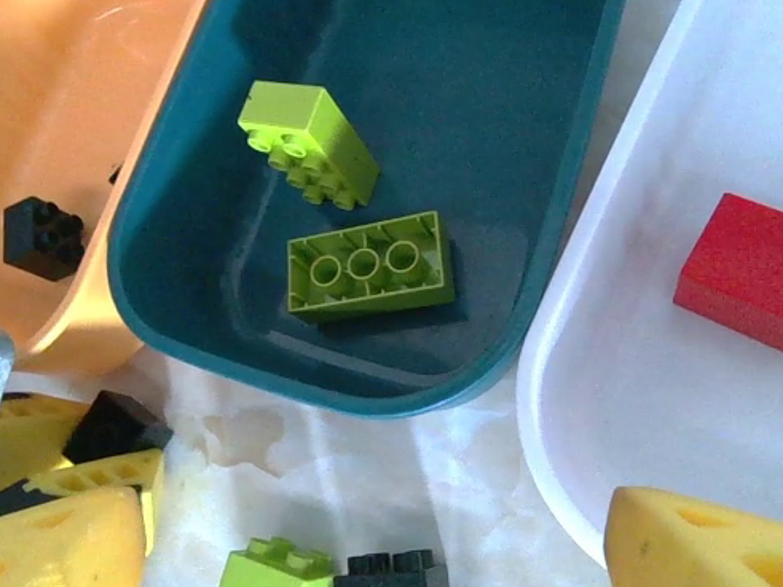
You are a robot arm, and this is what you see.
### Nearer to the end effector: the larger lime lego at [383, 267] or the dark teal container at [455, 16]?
the larger lime lego

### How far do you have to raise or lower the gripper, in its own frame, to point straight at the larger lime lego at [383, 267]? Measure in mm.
30 mm down

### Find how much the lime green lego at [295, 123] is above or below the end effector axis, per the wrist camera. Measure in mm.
25 mm up

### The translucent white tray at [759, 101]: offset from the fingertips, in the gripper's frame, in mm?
148 mm to the right, 32 mm up, 174 mm forward

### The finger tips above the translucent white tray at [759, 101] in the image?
no

